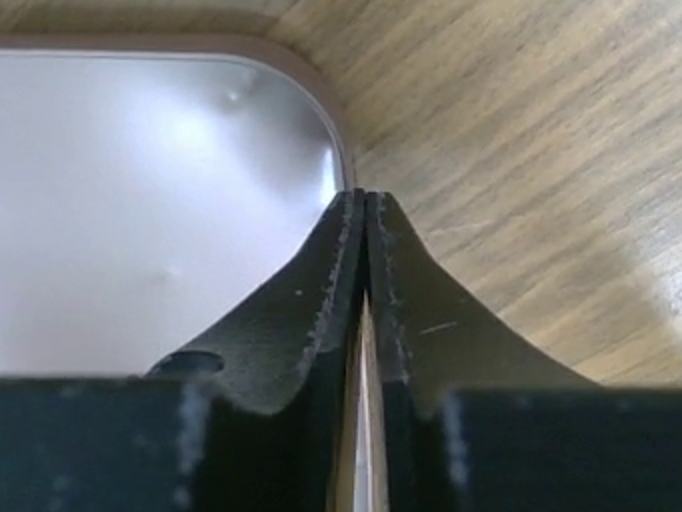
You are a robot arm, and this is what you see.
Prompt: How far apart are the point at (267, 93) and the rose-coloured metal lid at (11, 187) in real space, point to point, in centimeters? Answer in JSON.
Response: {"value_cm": 6.5}

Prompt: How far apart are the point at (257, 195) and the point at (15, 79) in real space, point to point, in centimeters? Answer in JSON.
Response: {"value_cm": 5.4}

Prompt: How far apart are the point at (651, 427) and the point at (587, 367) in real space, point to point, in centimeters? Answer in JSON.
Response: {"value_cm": 15.3}

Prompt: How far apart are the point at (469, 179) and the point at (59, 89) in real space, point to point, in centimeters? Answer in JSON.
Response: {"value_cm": 8.5}

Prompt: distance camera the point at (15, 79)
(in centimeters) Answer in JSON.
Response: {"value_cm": 15.7}

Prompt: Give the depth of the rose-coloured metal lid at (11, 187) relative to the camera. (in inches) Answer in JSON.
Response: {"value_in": 6.8}

